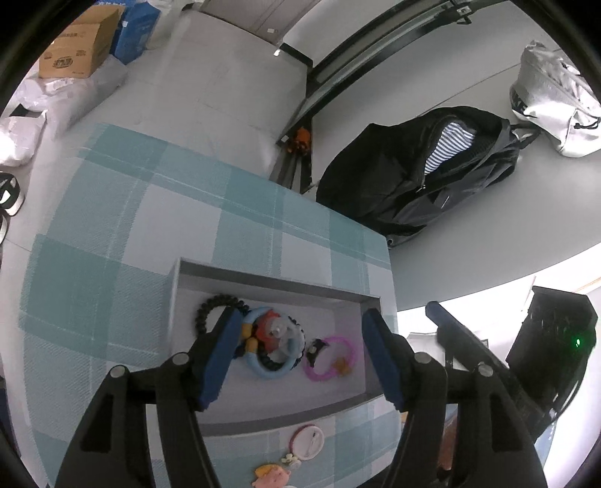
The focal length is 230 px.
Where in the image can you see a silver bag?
[555, 101]

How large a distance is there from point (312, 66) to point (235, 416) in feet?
7.91

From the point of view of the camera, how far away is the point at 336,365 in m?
0.22

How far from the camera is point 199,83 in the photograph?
0.78 meters

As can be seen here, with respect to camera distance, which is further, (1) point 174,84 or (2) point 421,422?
(1) point 174,84

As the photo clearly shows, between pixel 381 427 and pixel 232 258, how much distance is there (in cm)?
29.3

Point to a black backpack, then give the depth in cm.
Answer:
(420, 173), 32.0 cm

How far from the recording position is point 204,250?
7.28 inches

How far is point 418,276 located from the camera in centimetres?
44.6

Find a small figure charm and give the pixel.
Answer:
(272, 477)

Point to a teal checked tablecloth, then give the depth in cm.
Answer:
(112,240), 13.2 cm

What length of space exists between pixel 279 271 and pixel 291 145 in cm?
86.8

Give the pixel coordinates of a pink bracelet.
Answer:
(334, 360)

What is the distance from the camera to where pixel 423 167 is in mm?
302

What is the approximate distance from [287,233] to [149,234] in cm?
14.4

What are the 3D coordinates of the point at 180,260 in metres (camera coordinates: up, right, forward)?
(-0.002, -0.063, 0.109)

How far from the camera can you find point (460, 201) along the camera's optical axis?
13.39 inches

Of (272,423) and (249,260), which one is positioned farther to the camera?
(249,260)

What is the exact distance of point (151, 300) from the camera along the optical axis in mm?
143

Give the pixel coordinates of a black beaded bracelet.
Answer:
[210, 306]

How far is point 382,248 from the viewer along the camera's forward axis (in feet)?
1.22

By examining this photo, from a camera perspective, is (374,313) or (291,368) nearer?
(374,313)

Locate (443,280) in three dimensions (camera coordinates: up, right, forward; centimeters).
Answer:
(-4.9, 28.4, 39.6)
